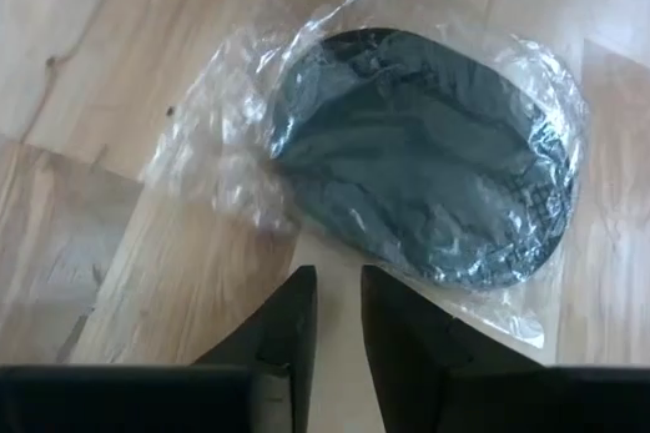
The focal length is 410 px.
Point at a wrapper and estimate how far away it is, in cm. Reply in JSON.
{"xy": [381, 121], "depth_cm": 12.3}
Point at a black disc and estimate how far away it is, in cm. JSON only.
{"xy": [419, 154], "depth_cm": 12.3}
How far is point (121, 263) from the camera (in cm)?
10.1
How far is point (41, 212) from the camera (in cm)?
9.9
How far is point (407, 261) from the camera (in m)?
0.115
